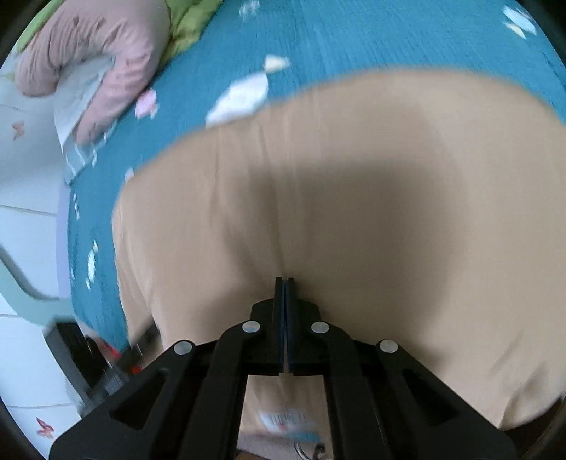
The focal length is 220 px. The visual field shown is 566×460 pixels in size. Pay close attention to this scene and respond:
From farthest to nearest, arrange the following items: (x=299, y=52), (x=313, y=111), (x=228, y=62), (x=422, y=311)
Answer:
(x=228, y=62), (x=299, y=52), (x=313, y=111), (x=422, y=311)

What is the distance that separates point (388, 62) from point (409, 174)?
124 mm

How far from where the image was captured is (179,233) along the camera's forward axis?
16.9 centimetres

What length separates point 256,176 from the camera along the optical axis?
0.149 metres

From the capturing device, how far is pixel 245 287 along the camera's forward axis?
0.142 m

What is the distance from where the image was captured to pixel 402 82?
115mm

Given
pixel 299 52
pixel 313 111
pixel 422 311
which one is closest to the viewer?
pixel 422 311

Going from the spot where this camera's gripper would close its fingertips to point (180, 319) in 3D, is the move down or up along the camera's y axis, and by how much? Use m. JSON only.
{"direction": "down", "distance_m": 0.040}

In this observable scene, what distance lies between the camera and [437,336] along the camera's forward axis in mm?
95

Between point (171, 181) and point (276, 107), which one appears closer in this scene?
point (276, 107)

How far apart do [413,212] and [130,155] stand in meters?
0.434

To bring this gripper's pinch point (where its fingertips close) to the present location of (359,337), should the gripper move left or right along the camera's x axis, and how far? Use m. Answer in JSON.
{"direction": "right", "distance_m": 0.045}

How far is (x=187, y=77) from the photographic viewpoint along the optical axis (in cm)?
26.4

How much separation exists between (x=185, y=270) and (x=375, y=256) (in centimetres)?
14.2

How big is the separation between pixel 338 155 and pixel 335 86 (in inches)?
2.40

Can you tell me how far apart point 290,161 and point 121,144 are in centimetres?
43.4

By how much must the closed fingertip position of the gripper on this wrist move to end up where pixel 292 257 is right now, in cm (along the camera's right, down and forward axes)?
(0.4, -1.9, 0.5)

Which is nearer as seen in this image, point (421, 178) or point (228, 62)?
point (421, 178)

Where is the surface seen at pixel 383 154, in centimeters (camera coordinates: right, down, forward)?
(6.2, -4.7, 11.9)

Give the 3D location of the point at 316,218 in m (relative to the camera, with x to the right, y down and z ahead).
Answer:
(0.020, -0.007, 0.131)

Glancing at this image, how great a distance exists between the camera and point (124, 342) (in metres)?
0.320

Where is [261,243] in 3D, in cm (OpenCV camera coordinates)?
(-1.4, 0.9, 14.2)

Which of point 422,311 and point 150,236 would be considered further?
point 150,236

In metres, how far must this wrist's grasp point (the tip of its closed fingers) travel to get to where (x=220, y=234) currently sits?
0.062

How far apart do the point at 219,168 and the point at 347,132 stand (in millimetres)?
99

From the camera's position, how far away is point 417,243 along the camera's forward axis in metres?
0.107

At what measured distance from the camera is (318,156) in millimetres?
134
